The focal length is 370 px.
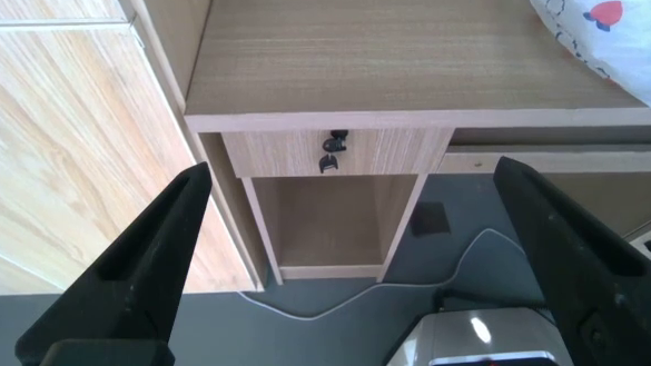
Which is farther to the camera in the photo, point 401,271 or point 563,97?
point 401,271

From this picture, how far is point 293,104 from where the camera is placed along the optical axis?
0.413 m

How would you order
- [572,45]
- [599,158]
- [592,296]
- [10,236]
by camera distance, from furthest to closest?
[10,236], [599,158], [572,45], [592,296]

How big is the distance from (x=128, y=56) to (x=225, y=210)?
325 mm

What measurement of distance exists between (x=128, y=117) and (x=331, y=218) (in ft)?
2.201

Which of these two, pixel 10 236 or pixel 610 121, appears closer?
pixel 610 121

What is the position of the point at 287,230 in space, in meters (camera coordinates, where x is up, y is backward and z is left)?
(-0.132, -0.983, 0.101)

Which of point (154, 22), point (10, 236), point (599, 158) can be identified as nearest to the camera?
point (154, 22)

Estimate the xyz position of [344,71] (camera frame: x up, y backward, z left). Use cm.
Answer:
(13.4, -44.6, -2.4)

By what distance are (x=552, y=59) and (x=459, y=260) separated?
2.366ft

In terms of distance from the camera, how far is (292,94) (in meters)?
0.422

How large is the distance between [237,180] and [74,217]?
0.913 ft

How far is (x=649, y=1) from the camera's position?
35.5cm

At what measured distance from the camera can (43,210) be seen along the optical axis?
57.5cm

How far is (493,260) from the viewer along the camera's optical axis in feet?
3.517

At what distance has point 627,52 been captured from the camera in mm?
376

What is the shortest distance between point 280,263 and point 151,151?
555mm

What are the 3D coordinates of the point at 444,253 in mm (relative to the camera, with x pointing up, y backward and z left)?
(-210, -1081, -354)

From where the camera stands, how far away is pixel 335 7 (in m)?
0.521

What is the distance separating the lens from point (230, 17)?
0.501 m

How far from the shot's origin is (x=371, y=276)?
103.6cm

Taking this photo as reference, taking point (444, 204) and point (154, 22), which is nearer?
point (154, 22)

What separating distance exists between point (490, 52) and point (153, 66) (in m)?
0.402
